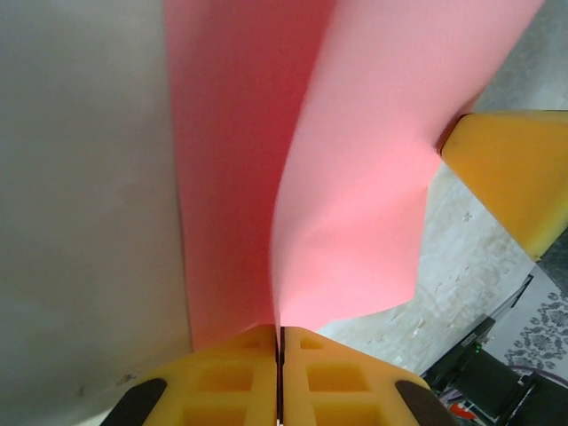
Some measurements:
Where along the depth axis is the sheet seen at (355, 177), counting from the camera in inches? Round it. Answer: about 4 inches
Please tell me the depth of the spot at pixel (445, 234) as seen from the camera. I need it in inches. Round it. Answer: about 7 inches
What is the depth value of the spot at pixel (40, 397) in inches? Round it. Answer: about 3 inches
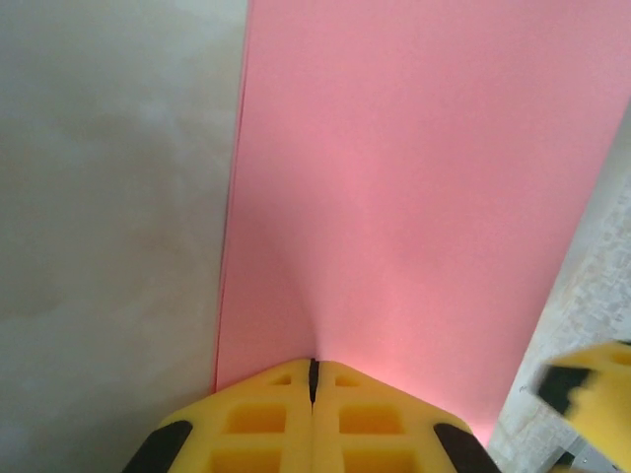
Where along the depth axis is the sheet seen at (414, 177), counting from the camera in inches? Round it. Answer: about 3 inches
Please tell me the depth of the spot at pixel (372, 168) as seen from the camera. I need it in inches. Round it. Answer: about 3 inches
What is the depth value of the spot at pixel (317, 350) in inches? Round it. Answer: about 4 inches
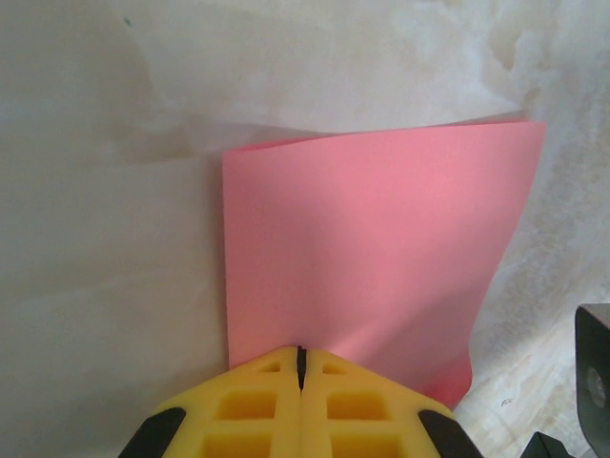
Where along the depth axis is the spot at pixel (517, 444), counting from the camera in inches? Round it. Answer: about 10 inches
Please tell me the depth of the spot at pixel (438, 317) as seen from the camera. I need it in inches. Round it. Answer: about 5 inches
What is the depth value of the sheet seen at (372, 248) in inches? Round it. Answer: about 4 inches
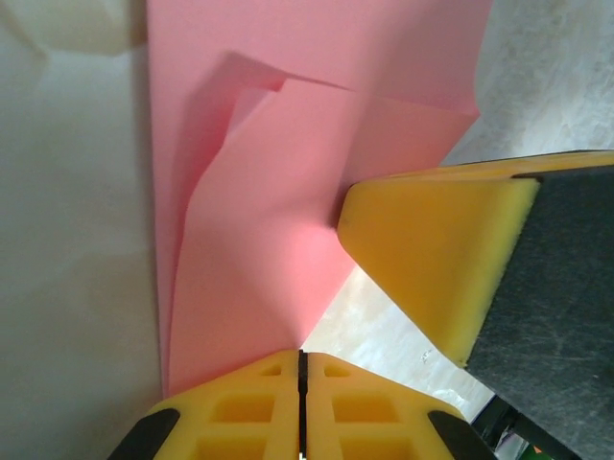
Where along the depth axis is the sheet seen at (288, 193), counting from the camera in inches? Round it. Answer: about 3 inches
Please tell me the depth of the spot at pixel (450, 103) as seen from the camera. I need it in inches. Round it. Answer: about 4 inches
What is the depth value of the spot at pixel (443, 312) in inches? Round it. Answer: about 3 inches
